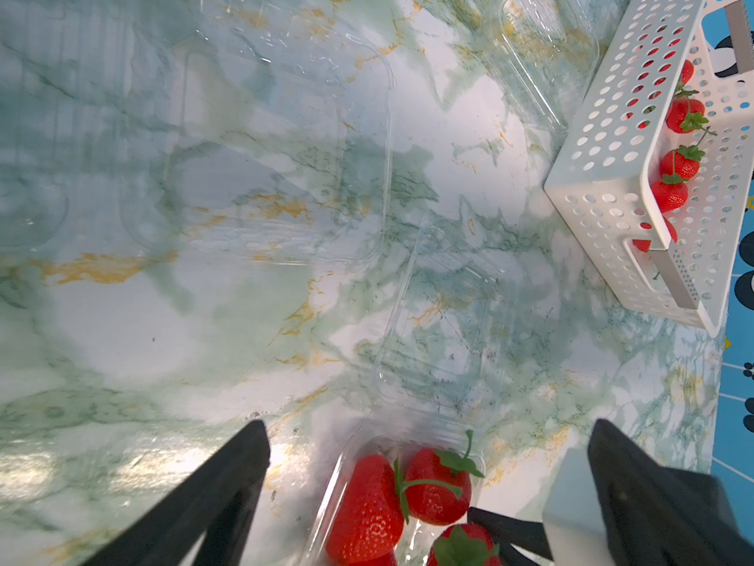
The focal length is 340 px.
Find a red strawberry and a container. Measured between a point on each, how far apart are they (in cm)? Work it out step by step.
Red strawberry: at (464, 546), depth: about 17.5 cm
Container: at (441, 352), depth: about 22.9 cm
Gap in the image plane: about 7.9 cm
Depth gap = 22.9 - 17.5 = 5.4 cm
Distance = sqrt(gap in the image plane^2 + depth gap^2) = sqrt(7.9^2 + 5.4^2) = 9.6 cm
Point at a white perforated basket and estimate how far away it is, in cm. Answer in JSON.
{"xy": [604, 170], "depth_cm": 24.5}
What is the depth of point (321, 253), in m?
0.18
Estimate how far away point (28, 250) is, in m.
0.12
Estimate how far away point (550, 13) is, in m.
0.29
